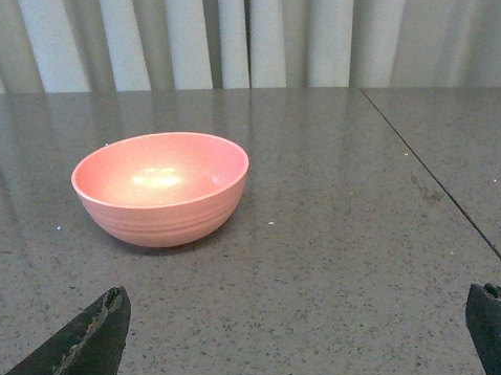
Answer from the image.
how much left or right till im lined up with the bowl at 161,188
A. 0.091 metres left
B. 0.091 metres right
A
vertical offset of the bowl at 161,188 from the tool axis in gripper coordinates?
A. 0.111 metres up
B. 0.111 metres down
B
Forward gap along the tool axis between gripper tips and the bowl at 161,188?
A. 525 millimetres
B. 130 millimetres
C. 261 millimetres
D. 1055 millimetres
C
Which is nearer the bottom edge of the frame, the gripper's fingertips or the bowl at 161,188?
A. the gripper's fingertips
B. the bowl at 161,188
A
